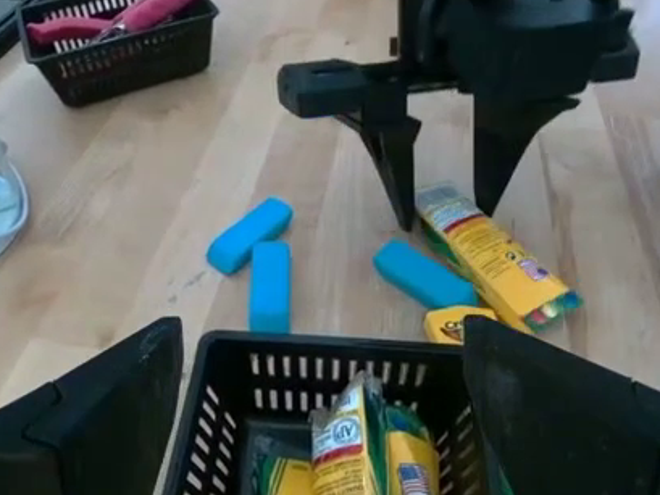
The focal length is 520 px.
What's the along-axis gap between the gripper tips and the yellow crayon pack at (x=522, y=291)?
Estimated 0.153 m.
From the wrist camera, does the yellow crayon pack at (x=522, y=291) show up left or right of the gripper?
The answer is right.
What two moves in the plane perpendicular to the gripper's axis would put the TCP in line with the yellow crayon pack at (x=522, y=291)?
Go 0.122 m to the right and 0.062 m down.
